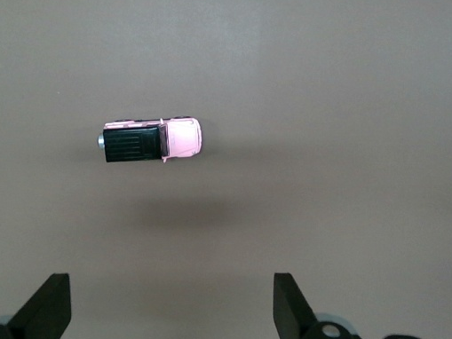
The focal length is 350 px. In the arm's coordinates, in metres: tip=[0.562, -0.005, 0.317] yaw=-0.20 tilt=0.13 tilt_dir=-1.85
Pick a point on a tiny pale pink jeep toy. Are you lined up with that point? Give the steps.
Tiny pale pink jeep toy: pixel (172, 137)
Where the gripper would land: (188, 148)
Gap right in the picture ≈ -0.020 m
Gap up in the picture ≈ 0.014 m
Picture right, in the arm's axes = (cos(yaw), sin(yaw)) = (cos(-0.20), sin(-0.20)) = (0.980, -0.199)
Picture up, in the arm's axes = (-sin(yaw), cos(yaw)) = (0.199, 0.980)
Move = gap right · picture right + gap up · picture up = -0.020 · (0.980, -0.199) + 0.014 · (0.199, 0.980) = (-0.017, 0.018) m
Goal = tip + move = (0.562, -0.005) + (-0.017, 0.018) = (0.545, 0.013) m
Distance to move = √((-0.017)² + 0.018²) = 0.025 m
Lined up (within 0.02 m)? 0.025 ≥ 0.02, so no
